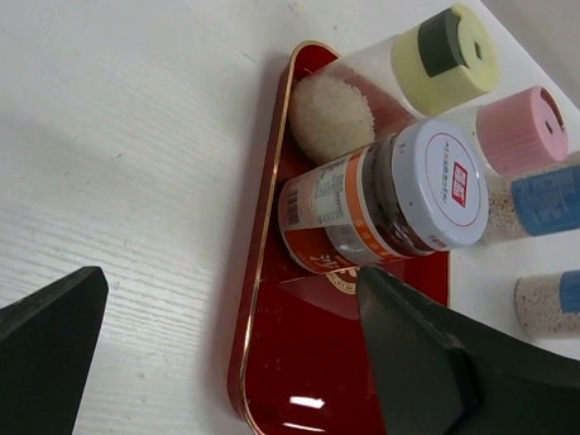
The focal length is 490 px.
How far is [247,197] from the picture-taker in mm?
275

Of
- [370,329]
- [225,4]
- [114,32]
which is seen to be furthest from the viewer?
[225,4]

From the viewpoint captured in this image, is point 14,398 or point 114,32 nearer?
point 14,398

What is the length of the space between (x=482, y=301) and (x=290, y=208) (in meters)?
0.236

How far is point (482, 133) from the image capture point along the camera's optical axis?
303 mm

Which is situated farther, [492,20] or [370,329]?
[492,20]

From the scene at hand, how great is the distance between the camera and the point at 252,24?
31.2 cm

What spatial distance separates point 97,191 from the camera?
21.6cm

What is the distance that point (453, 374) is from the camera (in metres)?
0.086

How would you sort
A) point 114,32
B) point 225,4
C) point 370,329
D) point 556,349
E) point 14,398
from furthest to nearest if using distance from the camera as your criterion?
1. point 556,349
2. point 225,4
3. point 114,32
4. point 370,329
5. point 14,398

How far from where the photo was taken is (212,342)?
0.239m

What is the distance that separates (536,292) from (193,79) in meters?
0.355

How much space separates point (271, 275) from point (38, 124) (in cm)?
13.9

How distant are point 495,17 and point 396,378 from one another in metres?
0.623

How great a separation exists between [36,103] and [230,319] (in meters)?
0.137

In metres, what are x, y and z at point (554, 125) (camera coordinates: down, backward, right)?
(-0.053, -0.302, 0.154)

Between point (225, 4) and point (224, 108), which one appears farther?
point (225, 4)

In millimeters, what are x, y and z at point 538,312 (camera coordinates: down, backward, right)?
(83, -446, 216)

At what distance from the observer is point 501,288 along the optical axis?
17.75 inches

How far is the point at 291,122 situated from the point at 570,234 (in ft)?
1.445

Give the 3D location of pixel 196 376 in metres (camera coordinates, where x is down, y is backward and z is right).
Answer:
(0.075, -0.229, -0.044)

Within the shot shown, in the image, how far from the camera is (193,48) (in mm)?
275

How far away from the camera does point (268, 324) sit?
0.263 m
